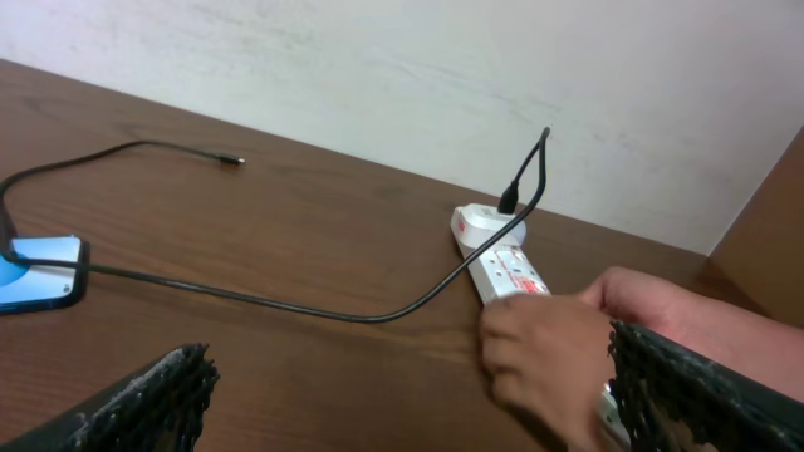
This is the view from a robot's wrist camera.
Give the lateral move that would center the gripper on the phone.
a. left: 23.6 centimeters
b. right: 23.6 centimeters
a
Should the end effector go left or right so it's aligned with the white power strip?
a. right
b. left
a
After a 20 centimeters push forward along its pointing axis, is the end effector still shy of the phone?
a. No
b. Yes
a
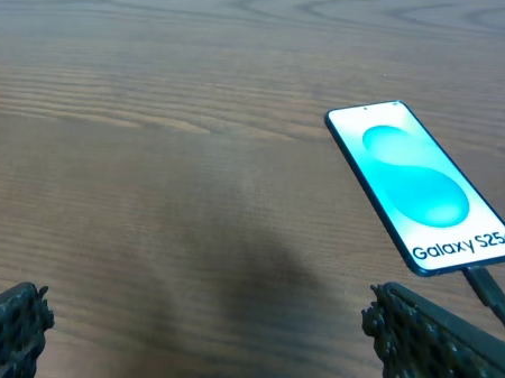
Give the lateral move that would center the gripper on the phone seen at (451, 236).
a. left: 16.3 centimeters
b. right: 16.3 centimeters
b
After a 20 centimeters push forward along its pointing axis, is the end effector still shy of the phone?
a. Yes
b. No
b
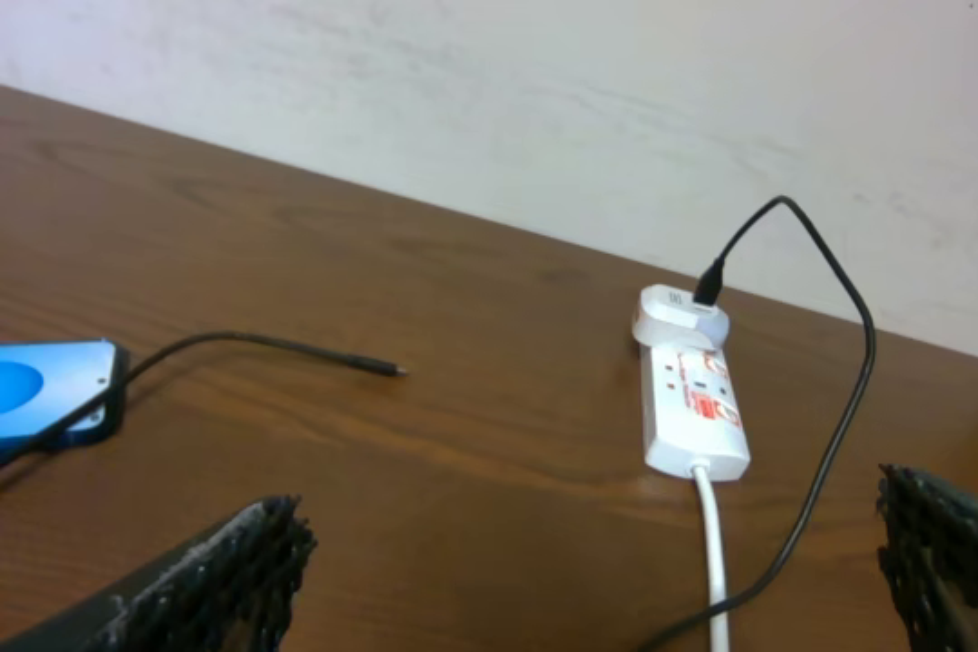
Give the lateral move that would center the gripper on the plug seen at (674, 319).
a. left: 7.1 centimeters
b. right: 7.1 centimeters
b
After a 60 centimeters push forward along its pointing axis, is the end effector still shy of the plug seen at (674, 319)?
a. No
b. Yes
a
